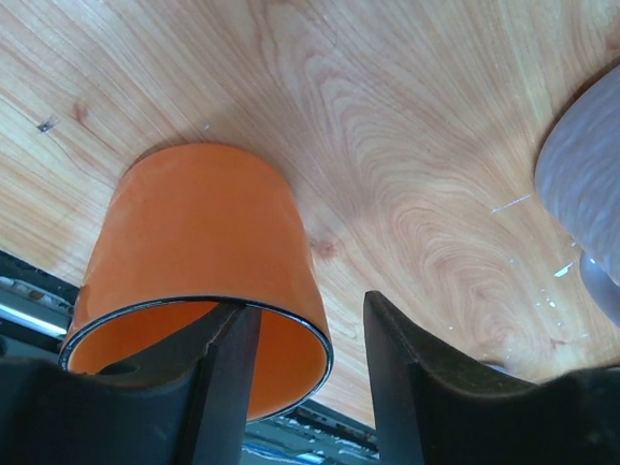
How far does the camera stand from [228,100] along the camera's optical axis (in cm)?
16.6

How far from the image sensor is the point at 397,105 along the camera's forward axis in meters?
0.178

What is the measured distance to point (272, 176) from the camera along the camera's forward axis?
7.14 inches

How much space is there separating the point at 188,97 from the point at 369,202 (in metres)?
0.099

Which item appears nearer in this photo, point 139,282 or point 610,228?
point 139,282

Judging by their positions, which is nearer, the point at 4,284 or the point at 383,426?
the point at 383,426

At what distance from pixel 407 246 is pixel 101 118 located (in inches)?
6.57

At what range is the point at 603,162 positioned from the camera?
167mm

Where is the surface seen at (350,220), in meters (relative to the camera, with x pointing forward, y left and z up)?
(0.221, -0.021, 0.006)

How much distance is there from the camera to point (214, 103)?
16.6 centimetres

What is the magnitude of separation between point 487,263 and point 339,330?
0.109 m

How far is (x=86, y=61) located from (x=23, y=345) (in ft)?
0.583

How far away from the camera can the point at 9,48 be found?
0.142 meters

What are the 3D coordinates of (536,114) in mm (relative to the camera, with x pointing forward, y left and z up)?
(191, -104, 54)

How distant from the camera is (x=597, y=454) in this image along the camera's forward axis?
33mm

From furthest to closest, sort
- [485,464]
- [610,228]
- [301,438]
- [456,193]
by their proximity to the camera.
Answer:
1. [301,438]
2. [456,193]
3. [610,228]
4. [485,464]

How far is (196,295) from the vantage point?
0.117m

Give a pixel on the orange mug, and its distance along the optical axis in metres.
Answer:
(204, 230), 0.136 metres
